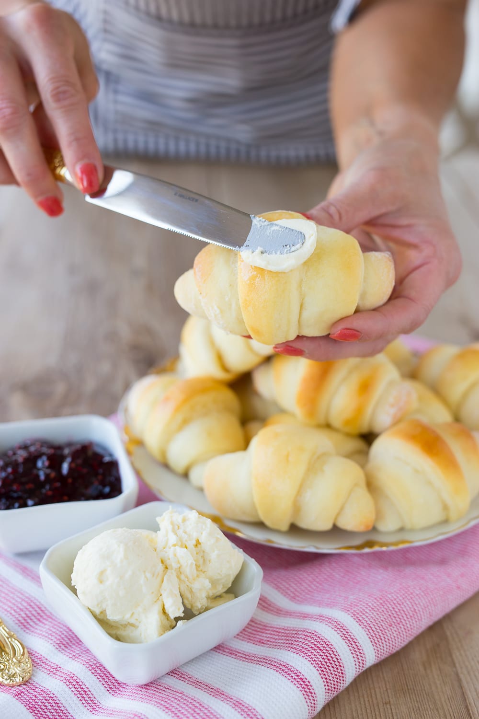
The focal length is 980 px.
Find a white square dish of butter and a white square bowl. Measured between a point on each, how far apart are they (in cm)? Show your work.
White square dish of butter: at (150, 588), depth: about 40.2 cm
White square bowl: at (165, 644), depth: about 39.4 cm
Offset in the image plane: about 2.2 cm
Depth offset = 40.2 - 39.4 = 0.8 cm
Total distance = sqrt(offset in the image plane^2 + depth offset^2) = sqrt(2.2^2 + 0.8^2) = 2.3 cm
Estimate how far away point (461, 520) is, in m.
0.49
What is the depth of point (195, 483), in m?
0.52
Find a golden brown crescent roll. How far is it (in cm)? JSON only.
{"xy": [286, 290], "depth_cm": 42.9}
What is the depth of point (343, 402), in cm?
51.2
